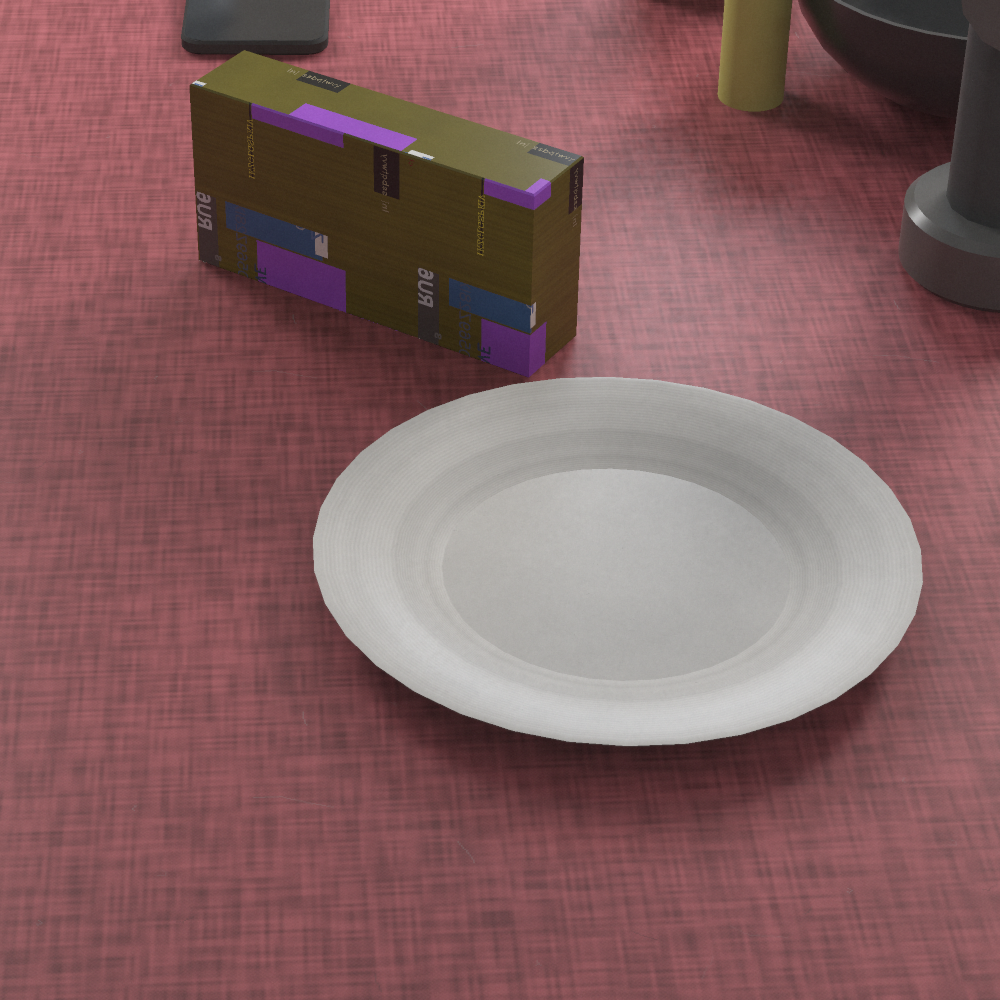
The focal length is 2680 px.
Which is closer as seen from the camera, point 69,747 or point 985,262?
point 69,747

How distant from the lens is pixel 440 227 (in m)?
1.153

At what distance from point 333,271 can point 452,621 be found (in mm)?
239

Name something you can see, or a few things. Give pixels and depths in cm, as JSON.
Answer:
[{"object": "plate", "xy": [617, 561], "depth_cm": 105.9}]

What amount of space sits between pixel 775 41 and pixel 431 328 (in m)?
0.285

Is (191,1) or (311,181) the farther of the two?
(191,1)

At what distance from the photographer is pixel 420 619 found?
3.336 feet

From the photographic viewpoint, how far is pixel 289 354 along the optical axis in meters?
1.182

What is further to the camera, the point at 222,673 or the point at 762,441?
the point at 762,441

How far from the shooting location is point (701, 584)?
3.437 feet

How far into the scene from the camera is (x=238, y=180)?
47.43 inches

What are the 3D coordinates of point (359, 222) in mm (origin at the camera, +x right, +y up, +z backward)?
(-62, 122, -1178)

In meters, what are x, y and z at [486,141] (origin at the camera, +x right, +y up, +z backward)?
(-0.006, 0.154, -1.153)

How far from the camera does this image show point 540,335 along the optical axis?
1166 mm

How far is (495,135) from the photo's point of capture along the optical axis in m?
1.157

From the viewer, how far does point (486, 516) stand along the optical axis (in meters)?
1.081

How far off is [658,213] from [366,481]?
278mm

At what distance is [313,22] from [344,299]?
0.279m
